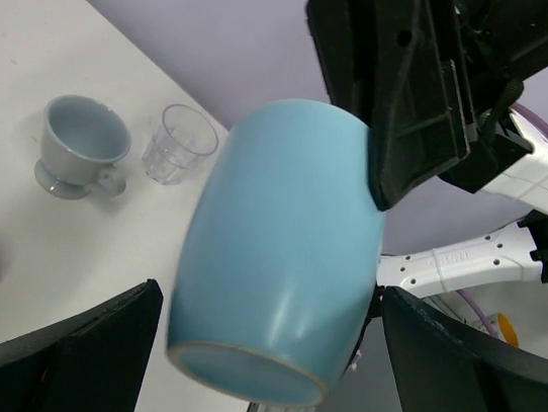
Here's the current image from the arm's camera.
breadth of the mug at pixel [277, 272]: 6.8 centimetres
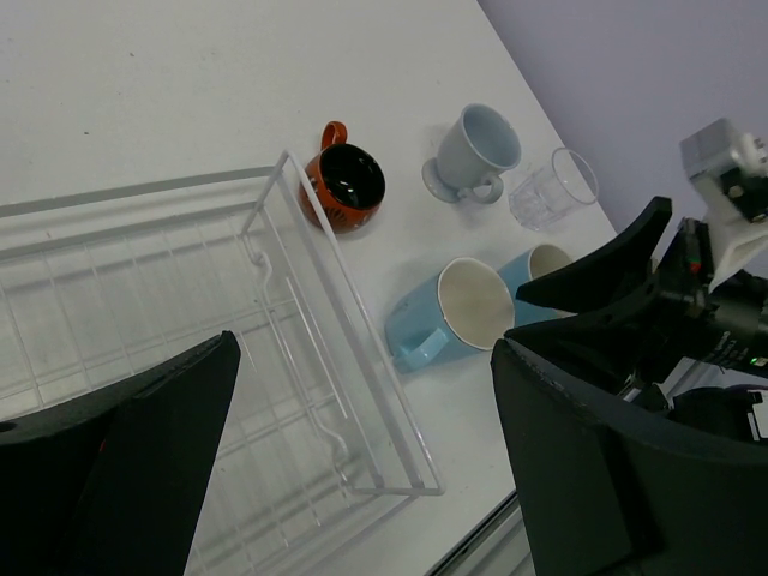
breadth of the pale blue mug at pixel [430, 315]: 7.5 centimetres
